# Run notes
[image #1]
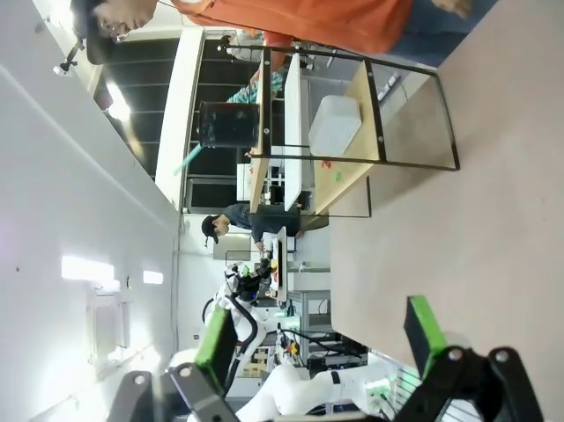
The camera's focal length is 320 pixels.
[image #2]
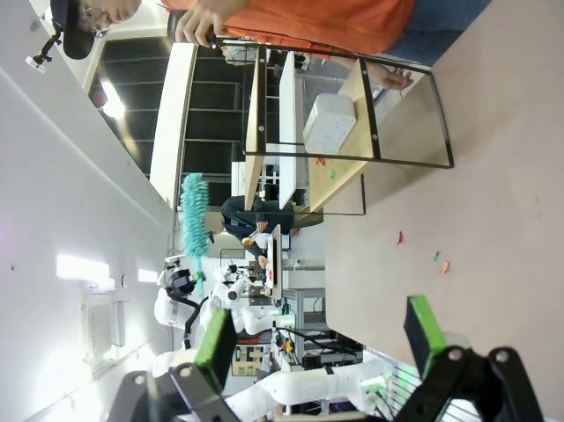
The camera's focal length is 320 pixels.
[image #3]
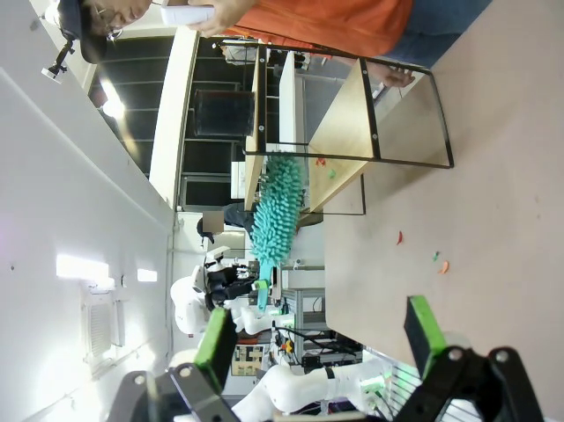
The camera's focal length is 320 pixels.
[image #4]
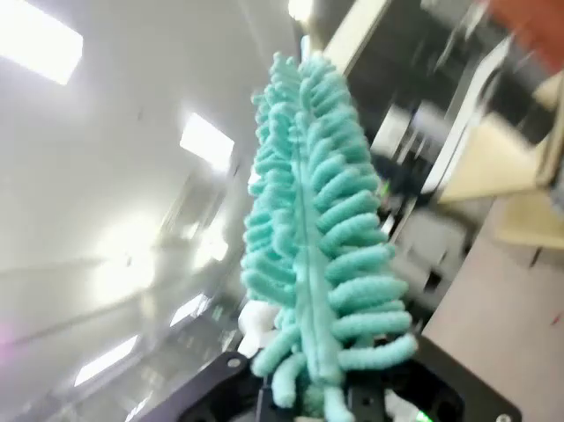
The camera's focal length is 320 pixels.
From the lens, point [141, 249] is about 279 cm away.
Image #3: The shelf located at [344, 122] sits 60 cm from the camera.
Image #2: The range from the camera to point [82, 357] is 255 cm.
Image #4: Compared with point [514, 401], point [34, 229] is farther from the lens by 109 cm.
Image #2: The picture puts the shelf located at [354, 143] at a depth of 54 cm.
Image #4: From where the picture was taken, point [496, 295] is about 79 cm away.
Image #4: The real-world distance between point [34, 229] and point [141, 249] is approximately 127 cm.
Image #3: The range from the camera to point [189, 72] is 562 cm.
